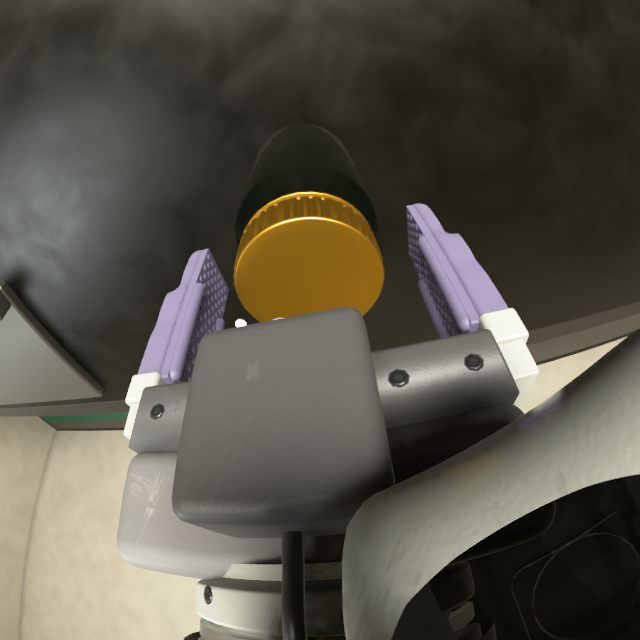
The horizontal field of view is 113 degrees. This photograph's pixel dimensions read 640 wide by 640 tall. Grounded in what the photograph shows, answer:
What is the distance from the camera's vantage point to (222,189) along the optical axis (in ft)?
0.76

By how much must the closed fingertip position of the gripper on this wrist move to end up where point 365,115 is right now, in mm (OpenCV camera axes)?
(37, -110, 44)

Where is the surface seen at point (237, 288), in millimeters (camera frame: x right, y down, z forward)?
(-32, -12, 125)

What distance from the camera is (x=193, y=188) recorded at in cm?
22.9

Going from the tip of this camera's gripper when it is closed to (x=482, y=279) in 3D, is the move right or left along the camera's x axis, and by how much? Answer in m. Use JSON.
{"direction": "right", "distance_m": 0.058}

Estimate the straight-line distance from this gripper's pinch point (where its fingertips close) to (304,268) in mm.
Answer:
37

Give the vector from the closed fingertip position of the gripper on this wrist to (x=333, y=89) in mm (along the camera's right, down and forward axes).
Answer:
(14, -123, 29)

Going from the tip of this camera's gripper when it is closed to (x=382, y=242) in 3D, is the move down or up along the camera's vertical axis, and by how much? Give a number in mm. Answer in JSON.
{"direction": "up", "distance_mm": 34}

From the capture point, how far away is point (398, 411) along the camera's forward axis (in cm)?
6.4

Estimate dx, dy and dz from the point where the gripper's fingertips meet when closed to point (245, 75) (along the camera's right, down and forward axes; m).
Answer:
(-0.045, -0.129, 0.017)

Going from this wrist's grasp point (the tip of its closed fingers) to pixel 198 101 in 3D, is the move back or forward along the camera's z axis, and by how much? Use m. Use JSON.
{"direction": "forward", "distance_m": 0.026}

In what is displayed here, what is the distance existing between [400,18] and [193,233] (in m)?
0.23

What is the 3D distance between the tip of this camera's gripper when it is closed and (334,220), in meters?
0.05

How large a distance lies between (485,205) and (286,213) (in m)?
0.22

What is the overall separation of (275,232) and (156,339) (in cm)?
5.8

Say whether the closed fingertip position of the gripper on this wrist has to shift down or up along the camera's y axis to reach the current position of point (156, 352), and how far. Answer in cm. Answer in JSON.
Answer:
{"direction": "down", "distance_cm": 4.6}

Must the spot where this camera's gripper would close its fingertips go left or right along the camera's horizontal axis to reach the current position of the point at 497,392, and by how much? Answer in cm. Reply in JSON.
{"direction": "right", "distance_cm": 4.2}

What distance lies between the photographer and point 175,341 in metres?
0.11

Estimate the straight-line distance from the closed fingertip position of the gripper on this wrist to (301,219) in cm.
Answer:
4.9

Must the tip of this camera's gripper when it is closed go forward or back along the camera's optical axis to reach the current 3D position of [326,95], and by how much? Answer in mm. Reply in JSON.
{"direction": "forward", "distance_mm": 32}
